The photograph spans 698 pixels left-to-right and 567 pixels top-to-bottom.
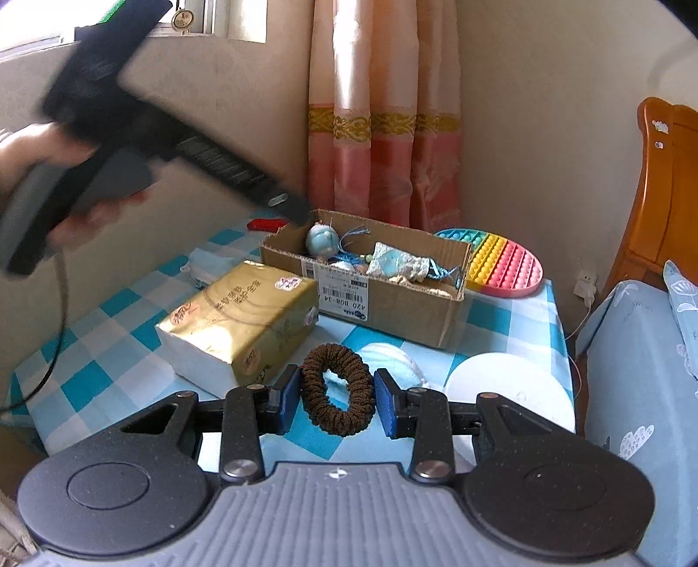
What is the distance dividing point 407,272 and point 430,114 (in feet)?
1.80

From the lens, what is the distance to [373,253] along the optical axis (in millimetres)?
448

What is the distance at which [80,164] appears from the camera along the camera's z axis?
0.366 feet

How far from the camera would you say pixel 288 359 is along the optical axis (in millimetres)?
308

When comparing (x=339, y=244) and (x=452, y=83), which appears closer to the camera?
(x=339, y=244)

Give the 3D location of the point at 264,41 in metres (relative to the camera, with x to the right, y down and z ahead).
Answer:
(-0.145, -0.496, 0.465)

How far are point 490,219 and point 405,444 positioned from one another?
1.06 meters

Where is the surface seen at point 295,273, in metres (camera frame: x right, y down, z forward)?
(-0.045, -0.027, 0.329)

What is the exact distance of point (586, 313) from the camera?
1018mm

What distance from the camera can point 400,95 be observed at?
1.865 feet

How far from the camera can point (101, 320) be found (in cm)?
35.0

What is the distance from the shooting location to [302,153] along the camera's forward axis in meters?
0.71

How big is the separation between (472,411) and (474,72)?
1160mm

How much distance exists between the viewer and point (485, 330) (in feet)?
1.17

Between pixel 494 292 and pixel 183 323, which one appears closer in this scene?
pixel 183 323

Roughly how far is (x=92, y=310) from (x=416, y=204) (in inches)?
30.05

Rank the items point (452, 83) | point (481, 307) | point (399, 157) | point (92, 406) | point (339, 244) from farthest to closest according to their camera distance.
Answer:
point (452, 83)
point (399, 157)
point (339, 244)
point (481, 307)
point (92, 406)

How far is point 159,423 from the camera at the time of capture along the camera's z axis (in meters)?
0.08

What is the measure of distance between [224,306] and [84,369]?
0.20 metres

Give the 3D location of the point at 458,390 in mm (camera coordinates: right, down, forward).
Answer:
(77, 59, 197)

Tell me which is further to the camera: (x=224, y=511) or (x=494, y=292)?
(x=494, y=292)

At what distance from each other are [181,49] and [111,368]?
0.46 meters

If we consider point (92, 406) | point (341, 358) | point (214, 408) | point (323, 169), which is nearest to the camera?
point (214, 408)
